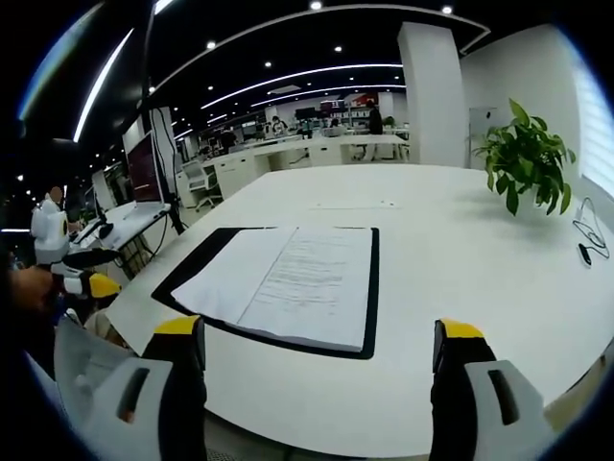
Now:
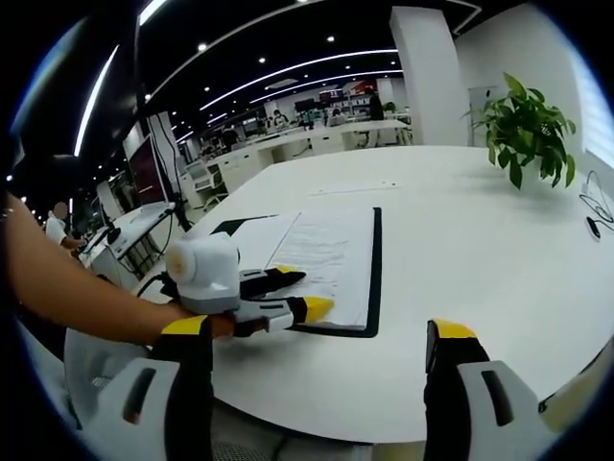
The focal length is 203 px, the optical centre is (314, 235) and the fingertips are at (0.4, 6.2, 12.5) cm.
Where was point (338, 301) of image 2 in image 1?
[335, 321]
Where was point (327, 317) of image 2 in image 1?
[324, 337]
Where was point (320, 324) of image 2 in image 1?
[317, 343]
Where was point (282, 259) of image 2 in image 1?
[279, 275]
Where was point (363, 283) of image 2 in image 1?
[360, 305]
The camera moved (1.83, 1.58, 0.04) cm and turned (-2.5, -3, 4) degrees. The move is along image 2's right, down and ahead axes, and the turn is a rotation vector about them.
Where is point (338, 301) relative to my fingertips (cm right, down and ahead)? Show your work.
Match in image 1: (335, 321)
Lens distortion: too large to triangulate
Estimated depth ≈ 26.0 cm
Right of the camera ≈ 3.1 cm
Down from the camera ≈ 8.8 cm
From the fingertips = (right, down, depth) - fingertips = (3.1, 8.8, 26.0) - (0.4, 6.2, 12.5) = (2.7, 2.6, 13.5) cm
Is that point where the fingertips would close? no
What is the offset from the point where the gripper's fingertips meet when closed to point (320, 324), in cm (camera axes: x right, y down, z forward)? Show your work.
Match in image 1: (317, 343)
Lens distortion: small
Without the rotation = (317, 343) rotated by (2.5, 3, -4) degrees = (335, 331)
Disparity in x = 335 - 320 = 15 px
Pixels from centre = 335 - 314 = 21 px
Depth = (focal length * move right - pixels from centre * move ahead) / disparity = (203 * 1.83 - 21 * 0.04) / 15 = (371.49 - 0.84) / 15 = 370.65 / 15 = 24.7 cm
Right of the camera ≈ 0.8 cm
Down from the camera ≈ 11.6 cm
From the fingertips = (right, down, depth) - fingertips = (0.8, 11.6, 24.7) - (0.4, 6.2, 12.5) = (0.4, 5.4, 12.2) cm
Is that point where the fingertips would close? no
